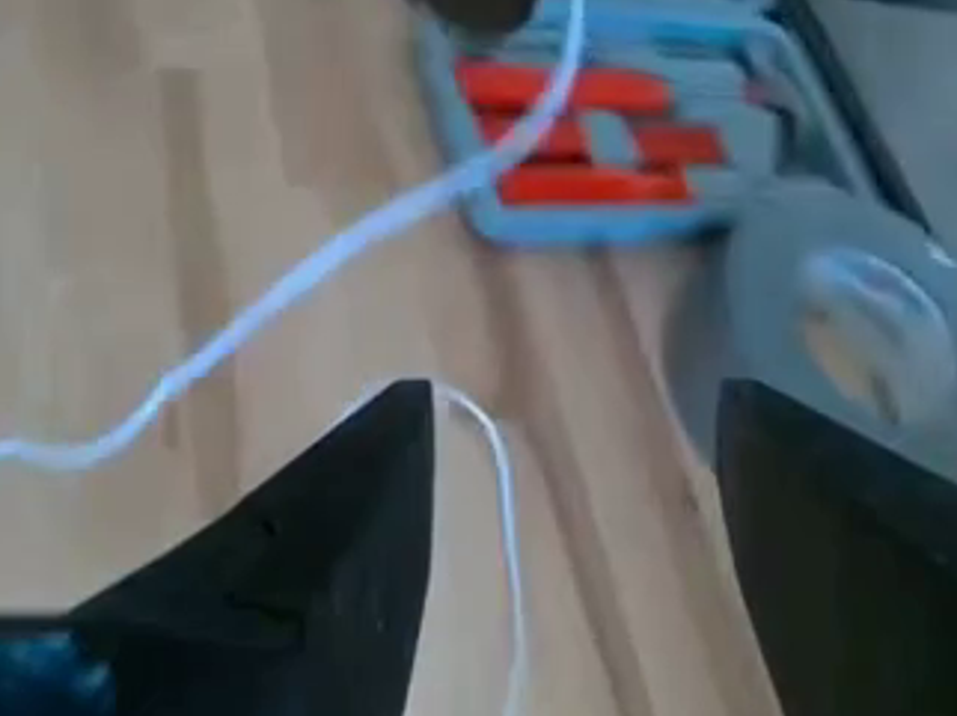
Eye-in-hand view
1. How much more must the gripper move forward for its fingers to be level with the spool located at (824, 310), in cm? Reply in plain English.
The fingertips would come level with the spool located at (824, 310) after a forward move of 27.2 centimeters.
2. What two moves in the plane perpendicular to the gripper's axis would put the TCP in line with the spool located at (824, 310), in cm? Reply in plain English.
Aligning the claw with the spool located at (824, 310) in the gripper frame takes 12.8 centimeters right and 10.4 centimeters down.
